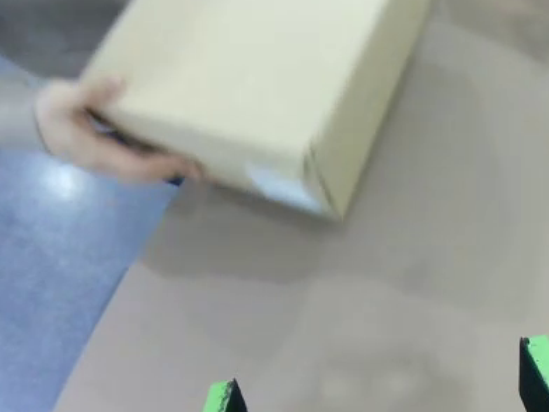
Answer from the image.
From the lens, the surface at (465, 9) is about 56.6 cm away.
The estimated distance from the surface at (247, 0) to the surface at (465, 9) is 31.7 cm.
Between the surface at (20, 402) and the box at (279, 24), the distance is 155.2 cm.
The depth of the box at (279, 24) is 38.0 cm.
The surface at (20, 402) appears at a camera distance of 143.1 cm.
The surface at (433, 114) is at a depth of 52.5 cm.
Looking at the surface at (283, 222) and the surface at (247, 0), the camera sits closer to the surface at (247, 0).
